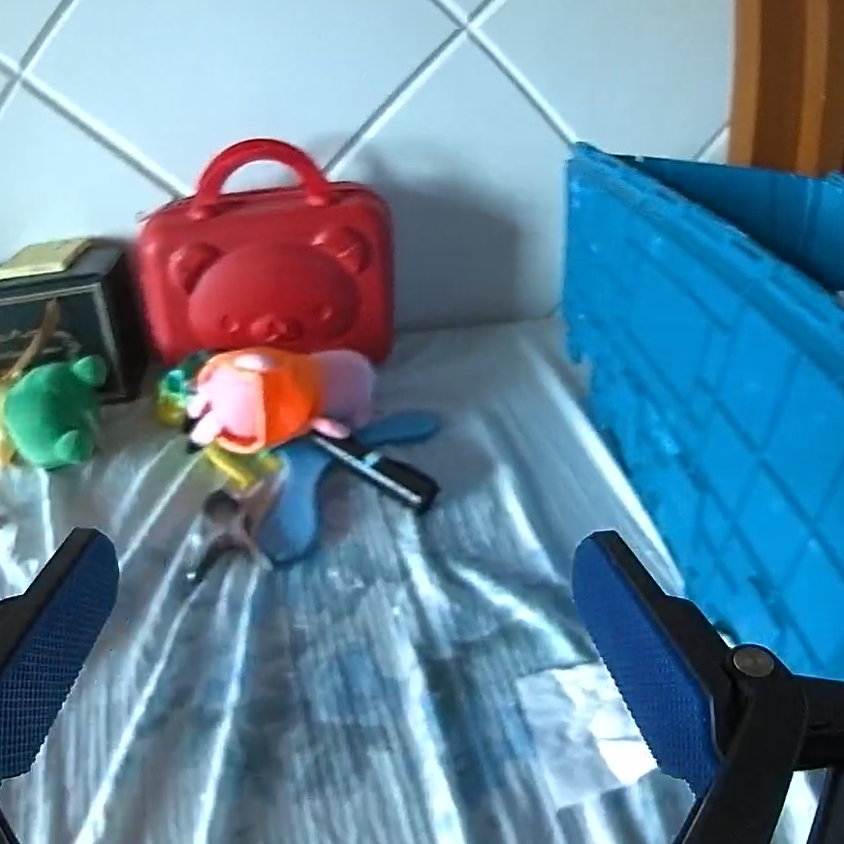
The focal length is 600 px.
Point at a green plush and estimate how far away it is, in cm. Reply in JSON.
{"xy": [54, 405], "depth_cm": 58.5}
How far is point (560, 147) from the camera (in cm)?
76.8
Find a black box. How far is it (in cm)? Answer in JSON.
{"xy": [97, 300], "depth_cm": 65.1}
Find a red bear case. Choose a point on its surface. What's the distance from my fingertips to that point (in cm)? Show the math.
Where the fingertips would meet: pixel (347, 521), depth ≈ 13.1 cm
Red bear case: pixel (291, 269), depth ≈ 63.3 cm
Ahead = object depth - fingertip depth = 63.3 - 13.1 = 50.2 cm
Right of the fingertips ≈ -6.1 cm
Down from the fingertips ≈ -13.7 cm
Straight-line distance = sqrt(ahead^2 + right^2 + down^2) = sqrt(50.2^2 + (-6.1)^2 + (-13.7)^2) = 52.4 cm
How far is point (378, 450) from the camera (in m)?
0.622
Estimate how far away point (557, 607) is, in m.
0.430
